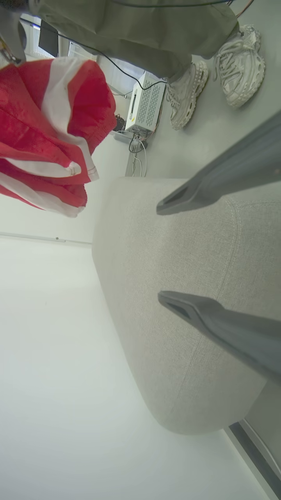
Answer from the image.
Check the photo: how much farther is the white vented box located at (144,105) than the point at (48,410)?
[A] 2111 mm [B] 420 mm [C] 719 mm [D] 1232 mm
C

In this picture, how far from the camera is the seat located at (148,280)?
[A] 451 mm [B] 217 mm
A

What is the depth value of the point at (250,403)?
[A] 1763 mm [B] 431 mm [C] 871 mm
B

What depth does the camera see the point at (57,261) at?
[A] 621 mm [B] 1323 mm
B

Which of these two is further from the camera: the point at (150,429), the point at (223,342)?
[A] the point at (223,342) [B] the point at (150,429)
B

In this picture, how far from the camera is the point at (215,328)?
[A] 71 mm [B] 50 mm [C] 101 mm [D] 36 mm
A

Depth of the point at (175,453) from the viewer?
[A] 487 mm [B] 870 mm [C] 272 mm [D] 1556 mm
A

